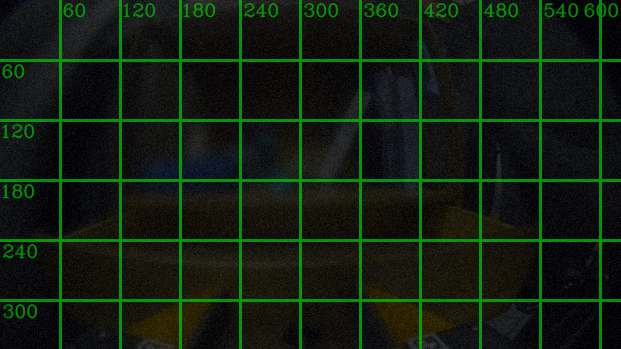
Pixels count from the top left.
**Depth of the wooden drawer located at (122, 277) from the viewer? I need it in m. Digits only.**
0.123

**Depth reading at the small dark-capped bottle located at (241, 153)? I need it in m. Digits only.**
0.573

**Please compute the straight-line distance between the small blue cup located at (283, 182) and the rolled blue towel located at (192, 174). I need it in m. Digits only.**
0.146

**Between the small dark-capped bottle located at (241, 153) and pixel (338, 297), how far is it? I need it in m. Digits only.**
0.498

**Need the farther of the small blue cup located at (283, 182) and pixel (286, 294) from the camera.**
small blue cup located at (283, 182)

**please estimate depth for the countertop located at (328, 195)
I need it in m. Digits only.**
0.344

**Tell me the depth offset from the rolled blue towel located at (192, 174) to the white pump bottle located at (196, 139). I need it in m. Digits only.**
0.184

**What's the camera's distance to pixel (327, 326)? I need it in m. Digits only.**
0.139

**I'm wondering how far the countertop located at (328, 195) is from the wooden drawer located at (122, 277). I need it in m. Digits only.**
0.280

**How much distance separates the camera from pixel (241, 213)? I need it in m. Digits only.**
0.427

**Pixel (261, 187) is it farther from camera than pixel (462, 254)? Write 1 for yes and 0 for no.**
1

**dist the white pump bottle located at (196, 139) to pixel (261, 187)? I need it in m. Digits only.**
0.222

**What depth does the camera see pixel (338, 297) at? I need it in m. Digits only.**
0.139

